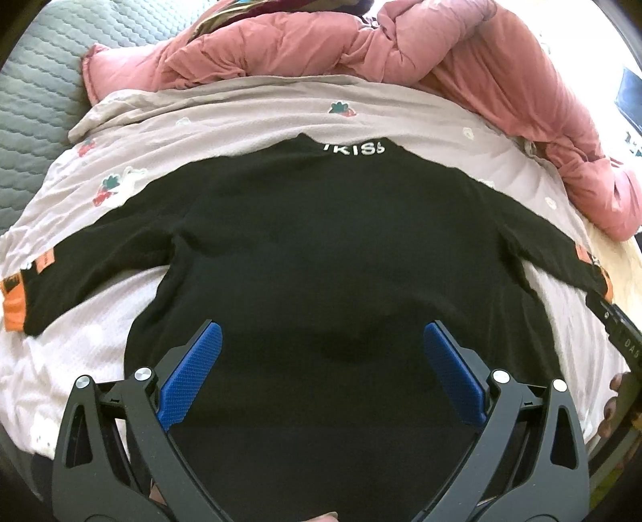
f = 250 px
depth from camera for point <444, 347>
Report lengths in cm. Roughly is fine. 9 centimeters
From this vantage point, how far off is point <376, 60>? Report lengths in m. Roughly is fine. 0.40 meters
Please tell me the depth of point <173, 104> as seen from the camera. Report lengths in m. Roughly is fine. 0.40 meters
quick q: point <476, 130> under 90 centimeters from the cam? yes
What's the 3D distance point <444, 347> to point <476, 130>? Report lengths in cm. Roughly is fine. 57 centimeters
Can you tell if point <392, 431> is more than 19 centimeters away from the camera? no
